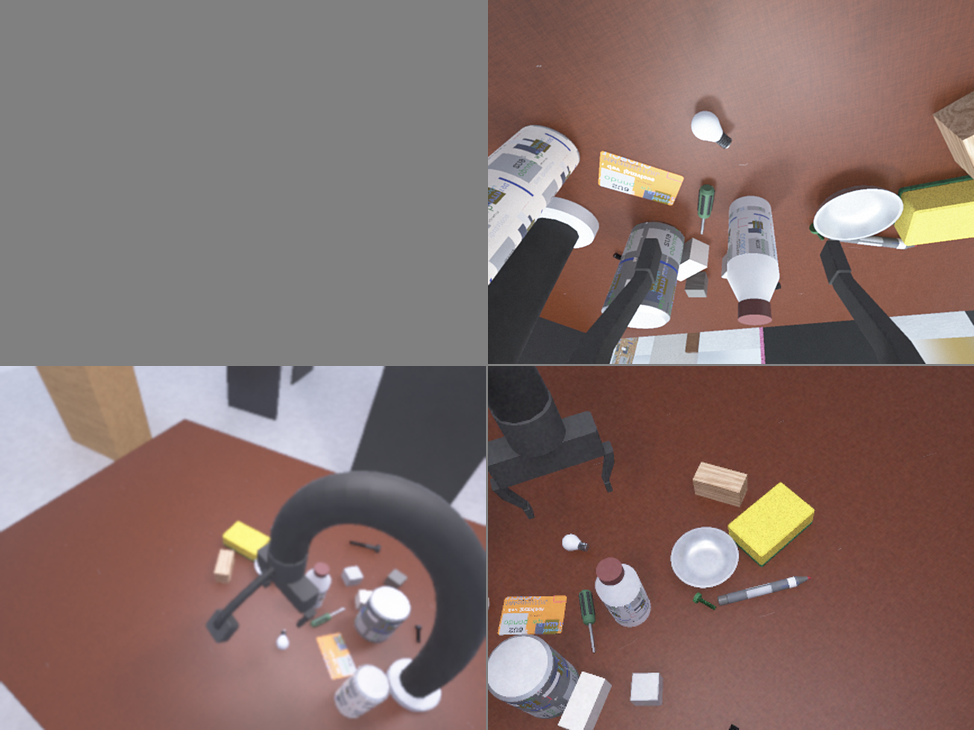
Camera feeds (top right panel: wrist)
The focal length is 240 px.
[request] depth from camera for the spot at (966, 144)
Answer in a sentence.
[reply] In camera coordinates, the spot at (966, 144) has a depth of 17.9 cm.
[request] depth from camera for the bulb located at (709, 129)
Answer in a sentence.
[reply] In camera coordinates, the bulb located at (709, 129) has a depth of 19.3 cm.
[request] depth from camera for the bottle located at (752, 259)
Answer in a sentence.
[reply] In camera coordinates, the bottle located at (752, 259) has a depth of 22.5 cm.
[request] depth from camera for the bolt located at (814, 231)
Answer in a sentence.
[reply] In camera coordinates, the bolt located at (814, 231) has a depth of 30.6 cm.
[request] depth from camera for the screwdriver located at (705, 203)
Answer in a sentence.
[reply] In camera coordinates, the screwdriver located at (705, 203) has a depth of 26.7 cm.
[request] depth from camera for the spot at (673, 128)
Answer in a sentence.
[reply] In camera coordinates, the spot at (673, 128) has a depth of 21.9 cm.
